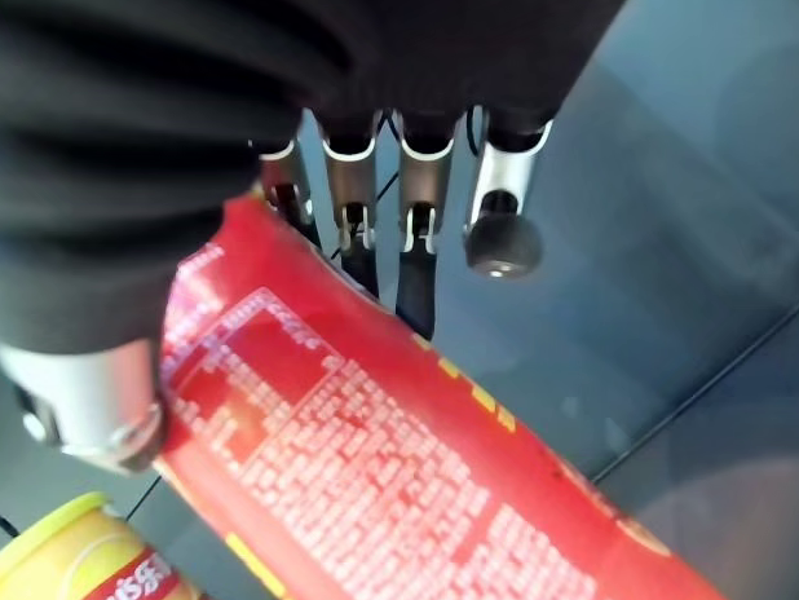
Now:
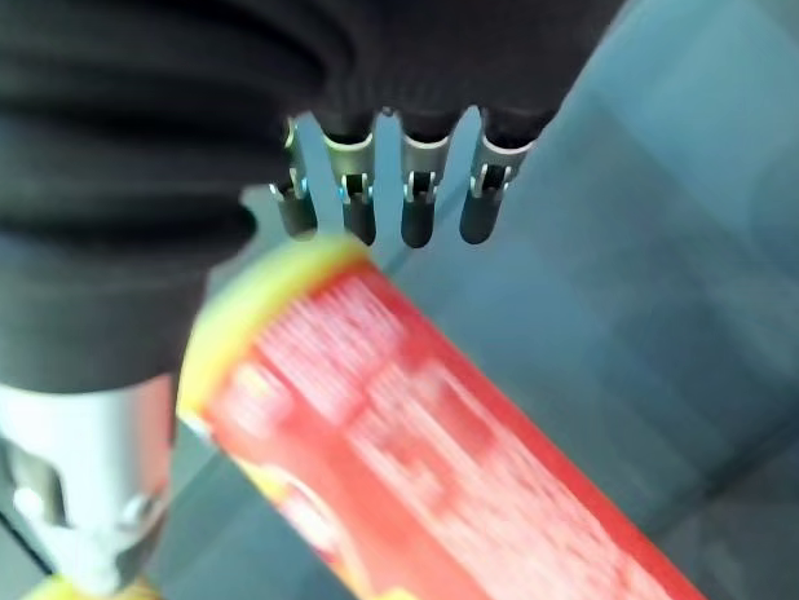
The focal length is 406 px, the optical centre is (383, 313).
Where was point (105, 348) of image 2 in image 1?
on the gripper
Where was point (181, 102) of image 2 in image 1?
on the gripper
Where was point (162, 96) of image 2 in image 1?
on the gripper
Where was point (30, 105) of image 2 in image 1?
on the gripper
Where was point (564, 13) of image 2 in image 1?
on the gripper
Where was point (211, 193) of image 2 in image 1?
on the gripper
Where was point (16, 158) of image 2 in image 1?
on the gripper
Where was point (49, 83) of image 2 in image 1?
on the gripper
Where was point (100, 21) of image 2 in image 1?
on the gripper
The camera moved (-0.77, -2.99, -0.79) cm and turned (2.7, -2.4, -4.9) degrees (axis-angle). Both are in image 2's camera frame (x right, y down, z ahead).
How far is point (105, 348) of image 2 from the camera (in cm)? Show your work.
Same point in image 1: it moves with the camera, so can't triangulate
Depth by eye ≈ 5.8 cm
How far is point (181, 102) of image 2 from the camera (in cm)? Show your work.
Same point in image 1: it moves with the camera, so can't triangulate
Depth by eye ≈ 4.5 cm
